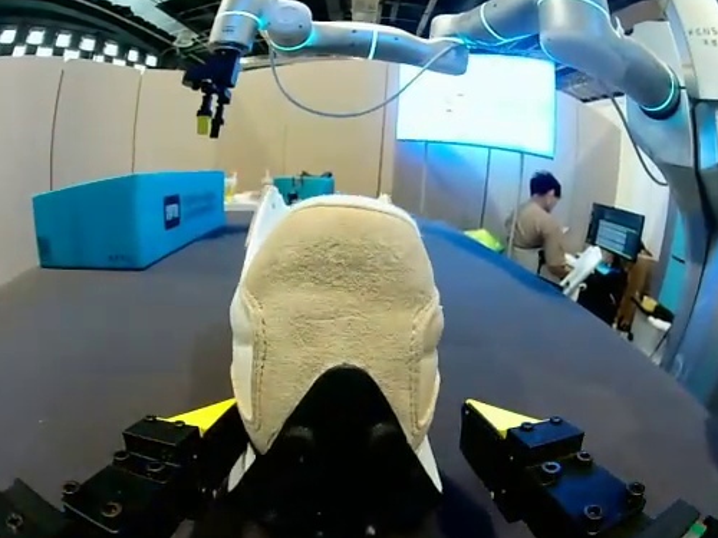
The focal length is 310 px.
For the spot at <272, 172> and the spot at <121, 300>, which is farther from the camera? the spot at <272, 172>
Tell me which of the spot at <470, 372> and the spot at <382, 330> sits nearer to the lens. the spot at <382, 330>
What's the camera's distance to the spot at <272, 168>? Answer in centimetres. 238.0 centimeters
